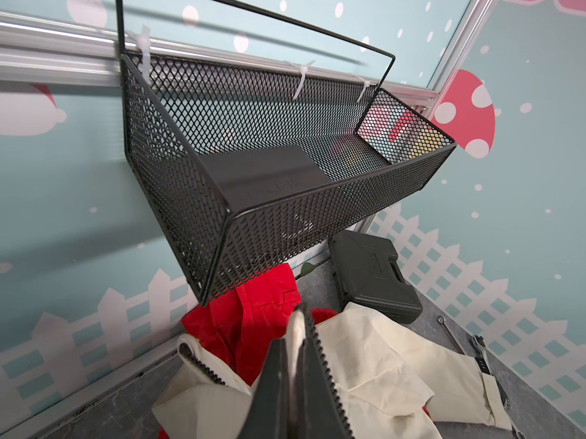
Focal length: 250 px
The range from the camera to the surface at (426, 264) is 743 millimeters.
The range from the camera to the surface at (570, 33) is 455 millimeters.
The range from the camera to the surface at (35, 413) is 348 millimeters.
